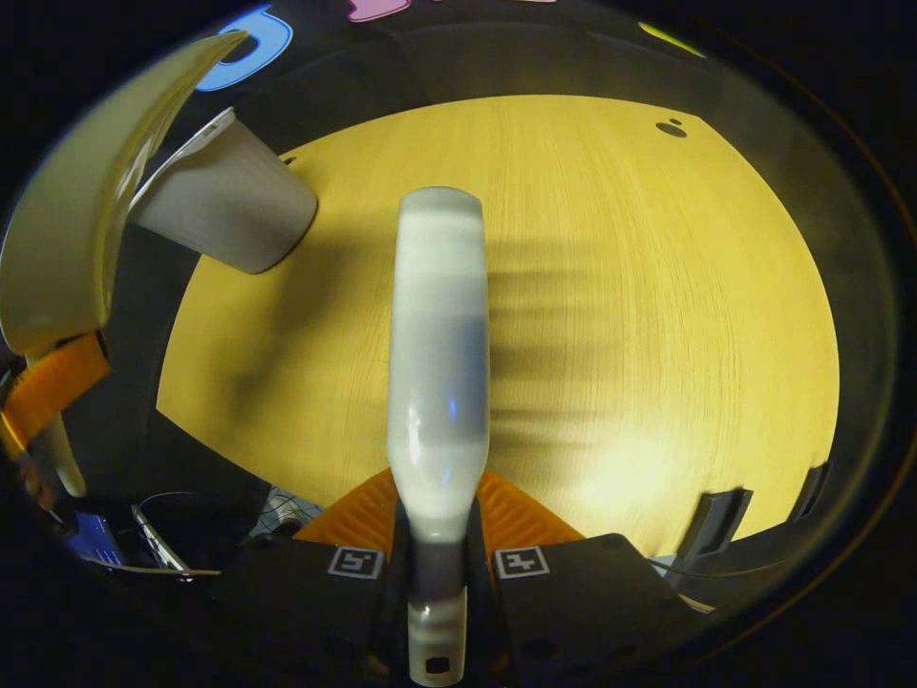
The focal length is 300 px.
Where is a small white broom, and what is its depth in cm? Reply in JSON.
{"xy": [437, 344], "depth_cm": 9.8}
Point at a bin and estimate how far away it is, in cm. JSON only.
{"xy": [231, 205], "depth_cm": 25.9}
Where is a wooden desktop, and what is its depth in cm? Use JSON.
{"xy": [627, 287], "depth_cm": 20.7}
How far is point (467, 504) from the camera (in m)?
0.095
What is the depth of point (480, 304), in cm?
10.5
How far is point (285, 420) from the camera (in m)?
0.302
